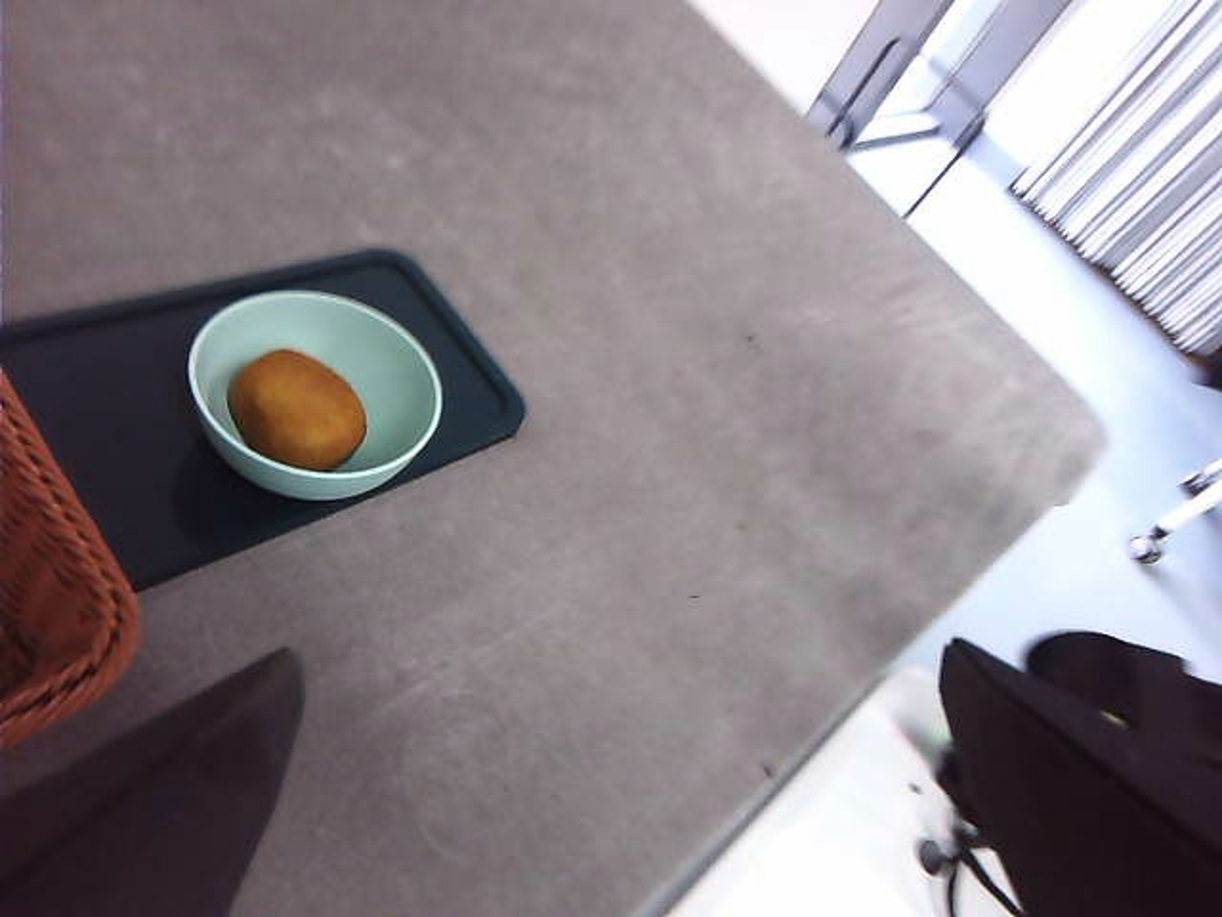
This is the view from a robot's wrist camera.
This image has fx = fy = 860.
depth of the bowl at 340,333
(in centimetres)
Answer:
48.5
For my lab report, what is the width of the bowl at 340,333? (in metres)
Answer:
0.122
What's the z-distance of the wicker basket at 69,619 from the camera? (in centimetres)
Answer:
33.7
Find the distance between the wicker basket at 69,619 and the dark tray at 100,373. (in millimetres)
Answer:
166
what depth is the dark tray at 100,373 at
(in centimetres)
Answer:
45.1
